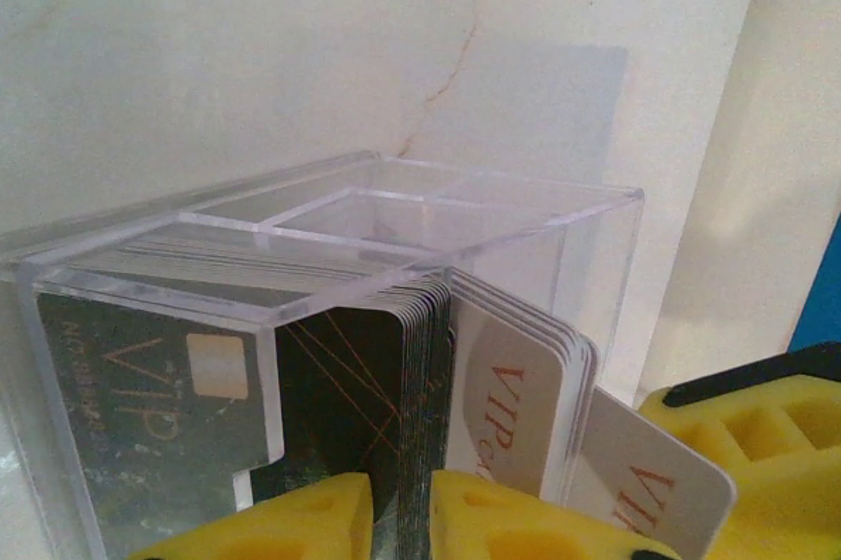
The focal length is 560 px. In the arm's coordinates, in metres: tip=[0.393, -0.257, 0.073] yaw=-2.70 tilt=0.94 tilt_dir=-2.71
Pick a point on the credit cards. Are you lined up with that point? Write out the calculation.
Credit cards: at (417, 378)
Where the gripper would land if lowered vertically: (397, 496)
Error right in the image ≈ 0.007 m
Error up in the image ≈ 0.021 m
Image right, in the arm's axes = (cos(yaw), sin(yaw)) = (cos(-2.70), sin(-2.70)) = (-0.904, -0.427)
Image up, in the arm's axes = (-sin(yaw), cos(yaw)) = (0.427, -0.904)
Move = error right × image right + error up × image up = 0.007 × (-0.904, -0.427) + 0.021 × (0.427, -0.904) = (0.003, -0.022) m
New position = tip + move = (0.393, -0.257) + (0.003, -0.022) = (0.396, -0.279) m
Distance to move = √(0.003² + (-0.022)²) = 0.022 m
Lined up (within 0.02 m)? 0.022 ≥ 0.02, so no
